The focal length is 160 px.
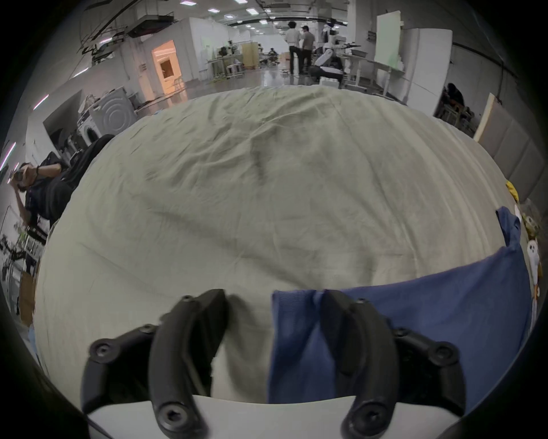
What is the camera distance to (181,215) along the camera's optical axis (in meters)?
0.144

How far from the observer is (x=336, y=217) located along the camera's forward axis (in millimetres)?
133

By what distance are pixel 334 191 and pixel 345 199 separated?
14 millimetres

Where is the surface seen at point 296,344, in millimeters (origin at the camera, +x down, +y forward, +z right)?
(84, 88, 15)

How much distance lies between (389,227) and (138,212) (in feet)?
0.885

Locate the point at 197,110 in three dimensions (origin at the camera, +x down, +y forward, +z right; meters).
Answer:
(-0.302, 0.349, -0.210)

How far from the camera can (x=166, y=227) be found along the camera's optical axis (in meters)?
0.138

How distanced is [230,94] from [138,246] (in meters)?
0.522

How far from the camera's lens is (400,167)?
0.168m

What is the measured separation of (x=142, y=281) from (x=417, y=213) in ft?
0.915

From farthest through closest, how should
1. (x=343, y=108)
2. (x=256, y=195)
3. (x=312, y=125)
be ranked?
(x=343, y=108) → (x=312, y=125) → (x=256, y=195)

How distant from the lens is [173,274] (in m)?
0.112

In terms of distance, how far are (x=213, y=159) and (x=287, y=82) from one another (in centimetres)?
377.7

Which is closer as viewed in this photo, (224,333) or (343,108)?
(224,333)

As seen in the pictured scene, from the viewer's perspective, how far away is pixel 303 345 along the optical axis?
8.9 cm

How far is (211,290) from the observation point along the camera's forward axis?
10.2cm

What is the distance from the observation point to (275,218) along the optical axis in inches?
5.35

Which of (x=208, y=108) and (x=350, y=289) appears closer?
(x=350, y=289)

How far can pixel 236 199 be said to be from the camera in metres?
0.151

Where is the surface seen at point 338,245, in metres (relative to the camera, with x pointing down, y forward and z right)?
(0.020, 0.119, 0.050)

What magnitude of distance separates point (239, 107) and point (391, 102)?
530 mm

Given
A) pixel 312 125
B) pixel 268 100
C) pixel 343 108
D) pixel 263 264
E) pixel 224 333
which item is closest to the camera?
pixel 224 333
